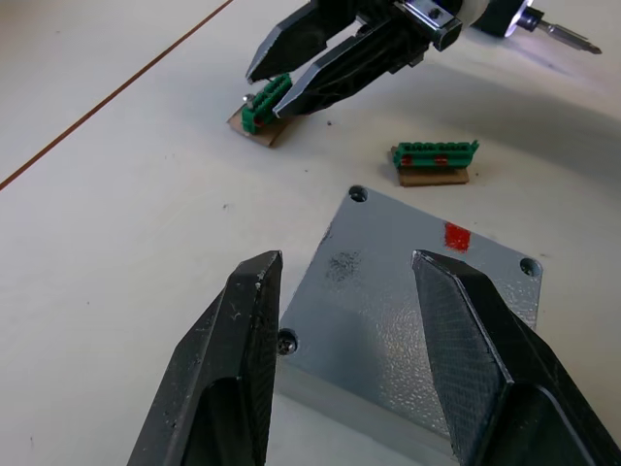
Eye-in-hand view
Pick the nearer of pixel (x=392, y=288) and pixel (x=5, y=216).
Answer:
pixel (x=392, y=288)
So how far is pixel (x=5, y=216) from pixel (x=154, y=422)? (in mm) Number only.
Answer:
186
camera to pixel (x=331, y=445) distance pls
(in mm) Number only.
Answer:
147
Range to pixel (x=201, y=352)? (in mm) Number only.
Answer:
63
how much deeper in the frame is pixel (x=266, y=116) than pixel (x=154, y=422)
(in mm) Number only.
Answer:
170
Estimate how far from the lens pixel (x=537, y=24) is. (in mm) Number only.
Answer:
304
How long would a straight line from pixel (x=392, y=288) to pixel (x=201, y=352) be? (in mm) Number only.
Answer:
85
